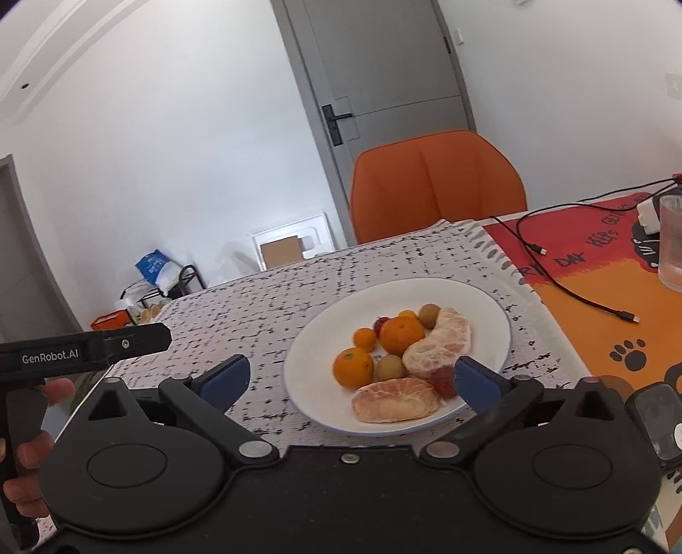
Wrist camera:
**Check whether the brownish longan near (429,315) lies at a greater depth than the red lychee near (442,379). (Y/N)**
Y.

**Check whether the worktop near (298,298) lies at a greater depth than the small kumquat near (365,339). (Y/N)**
Y.

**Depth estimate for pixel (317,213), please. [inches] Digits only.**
71.0

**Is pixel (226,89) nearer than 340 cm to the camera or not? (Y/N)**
Y.

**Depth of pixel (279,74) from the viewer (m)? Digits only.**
1.466

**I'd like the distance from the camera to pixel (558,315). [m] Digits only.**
0.281

